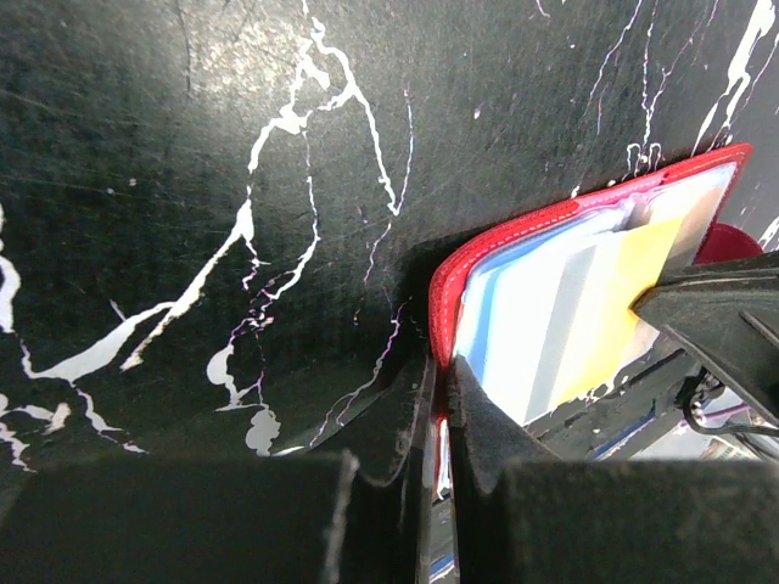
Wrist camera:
How far are the gripper fingertips from the red card holder at x=458, y=274? Tell me briefly.
=> Something like 34 mm.
